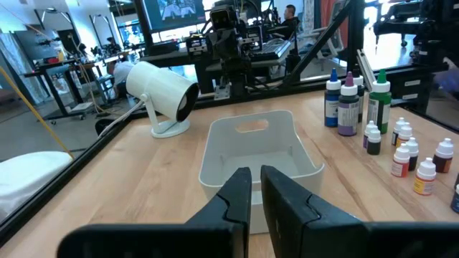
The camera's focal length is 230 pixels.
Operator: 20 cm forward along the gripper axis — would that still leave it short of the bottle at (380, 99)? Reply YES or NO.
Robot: YES
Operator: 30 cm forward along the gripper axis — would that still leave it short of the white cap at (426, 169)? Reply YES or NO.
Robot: NO
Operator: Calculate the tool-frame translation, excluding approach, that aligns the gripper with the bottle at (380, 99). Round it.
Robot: 25 cm right, 3 cm down
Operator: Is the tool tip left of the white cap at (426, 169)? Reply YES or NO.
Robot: YES
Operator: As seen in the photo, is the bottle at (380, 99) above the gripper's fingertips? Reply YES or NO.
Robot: YES
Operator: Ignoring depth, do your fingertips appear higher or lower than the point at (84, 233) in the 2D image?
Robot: higher
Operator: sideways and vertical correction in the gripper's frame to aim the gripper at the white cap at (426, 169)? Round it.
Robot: 22 cm right, 8 cm down
